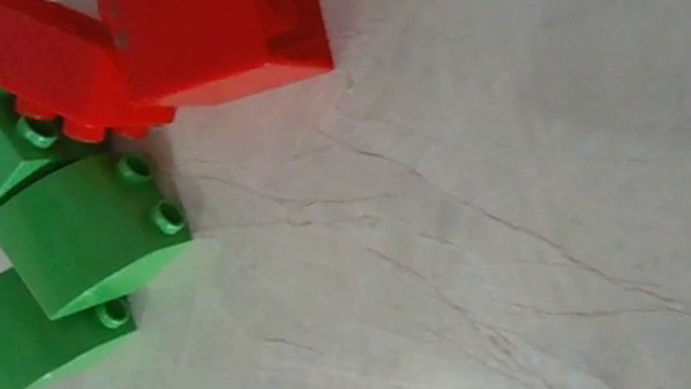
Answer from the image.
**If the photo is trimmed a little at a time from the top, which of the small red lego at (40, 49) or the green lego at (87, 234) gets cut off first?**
the small red lego

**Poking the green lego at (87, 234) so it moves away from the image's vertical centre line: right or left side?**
right

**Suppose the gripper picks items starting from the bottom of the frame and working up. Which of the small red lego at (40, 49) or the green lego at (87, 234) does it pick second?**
the small red lego

